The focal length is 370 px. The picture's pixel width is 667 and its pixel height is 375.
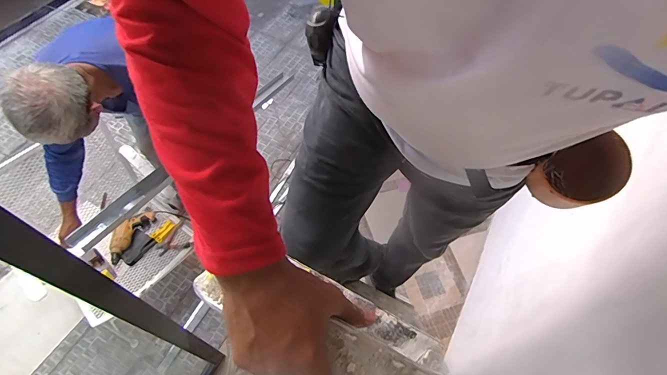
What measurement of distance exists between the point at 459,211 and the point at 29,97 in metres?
1.006

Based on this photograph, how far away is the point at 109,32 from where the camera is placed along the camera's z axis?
3.794 ft

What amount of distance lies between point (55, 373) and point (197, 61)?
2101mm

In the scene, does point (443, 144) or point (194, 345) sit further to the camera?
point (194, 345)

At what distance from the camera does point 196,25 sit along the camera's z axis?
0.864ft

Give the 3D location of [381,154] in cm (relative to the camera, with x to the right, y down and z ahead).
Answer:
(7.6, -5.2, 57.9)

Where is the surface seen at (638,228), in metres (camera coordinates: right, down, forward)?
(0.649, 0.087, 0.782)

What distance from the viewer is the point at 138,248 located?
172.0cm

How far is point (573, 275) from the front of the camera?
3.318 ft

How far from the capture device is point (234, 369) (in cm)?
174.2

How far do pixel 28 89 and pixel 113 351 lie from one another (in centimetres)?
141.2

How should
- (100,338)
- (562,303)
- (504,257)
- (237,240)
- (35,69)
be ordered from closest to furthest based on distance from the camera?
(237,240)
(35,69)
(562,303)
(504,257)
(100,338)

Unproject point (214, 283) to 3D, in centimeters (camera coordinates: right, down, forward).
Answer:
(-11.7, 9.4, 36.0)

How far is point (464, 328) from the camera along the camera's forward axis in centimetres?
177.9

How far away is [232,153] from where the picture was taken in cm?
28.2

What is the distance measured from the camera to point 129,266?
1673mm

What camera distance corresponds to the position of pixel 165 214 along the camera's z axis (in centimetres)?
182.2

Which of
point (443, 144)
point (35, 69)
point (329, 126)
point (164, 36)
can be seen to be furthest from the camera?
point (35, 69)

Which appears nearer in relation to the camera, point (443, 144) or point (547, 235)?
point (443, 144)

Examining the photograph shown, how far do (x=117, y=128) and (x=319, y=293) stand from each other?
2.654m

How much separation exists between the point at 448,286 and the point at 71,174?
190.7 centimetres

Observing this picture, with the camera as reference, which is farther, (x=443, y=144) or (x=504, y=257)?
(x=504, y=257)

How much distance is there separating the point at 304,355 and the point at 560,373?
0.779 m
